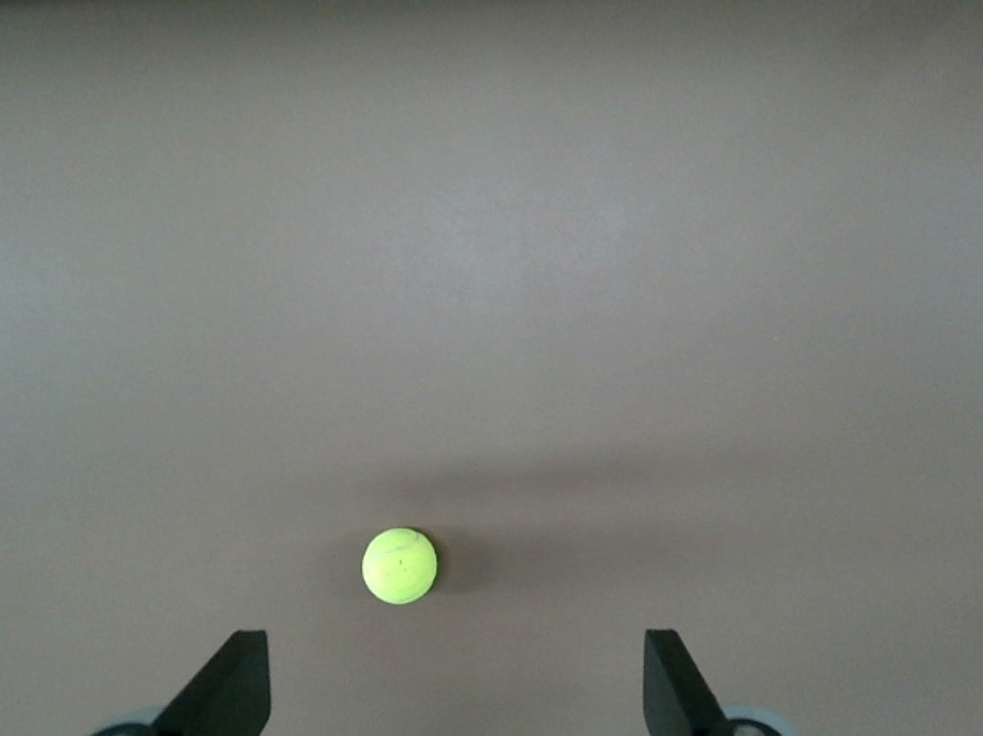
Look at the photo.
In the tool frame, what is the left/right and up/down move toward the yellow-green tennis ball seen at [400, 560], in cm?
Move the gripper 7.6 centimetres left and 10.9 centimetres down.
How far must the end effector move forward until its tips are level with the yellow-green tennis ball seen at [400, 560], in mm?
About 381 millimetres, forward only.
